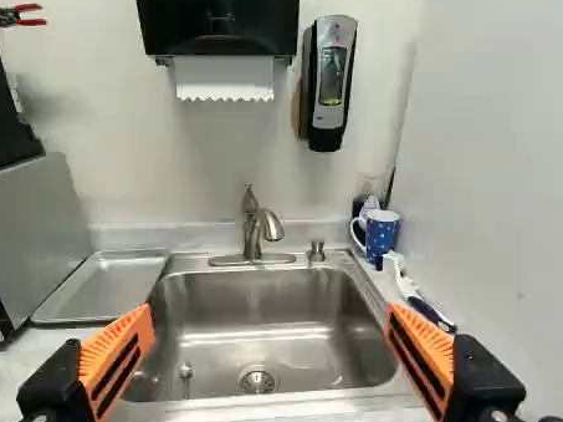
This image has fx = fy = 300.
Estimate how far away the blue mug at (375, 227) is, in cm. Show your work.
True size ≈ 12.1 cm
Edge pixels: (365, 213), (391, 248)
Apparent size = √((391 − 365)² + (248 − 213)²) = 44 px
Depth = focal length × true size / apparent size = 300 × 12.1 / 44 = 82.5 cm
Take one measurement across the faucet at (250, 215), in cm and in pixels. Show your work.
True size ≈ 22.6 cm
Edge pixels: (249, 184), (252, 263)
Apparent size = √((252 − 249)² + (263 − 184)²) = 79 px
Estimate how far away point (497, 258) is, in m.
0.501
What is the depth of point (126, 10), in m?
0.695
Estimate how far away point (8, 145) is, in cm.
60.7
